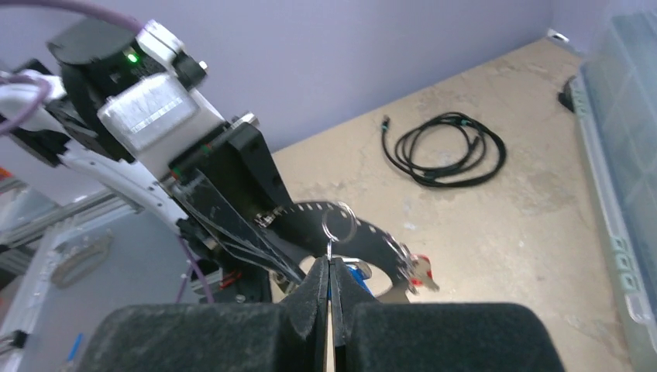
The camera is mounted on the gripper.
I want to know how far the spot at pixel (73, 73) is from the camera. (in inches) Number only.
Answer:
8.4
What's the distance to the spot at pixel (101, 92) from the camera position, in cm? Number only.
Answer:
22.6
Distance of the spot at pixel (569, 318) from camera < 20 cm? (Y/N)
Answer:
N
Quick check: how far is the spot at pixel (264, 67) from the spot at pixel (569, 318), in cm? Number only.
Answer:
63.8
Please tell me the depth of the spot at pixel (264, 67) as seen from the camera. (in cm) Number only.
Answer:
66.8
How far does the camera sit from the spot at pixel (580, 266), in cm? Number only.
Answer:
42.9
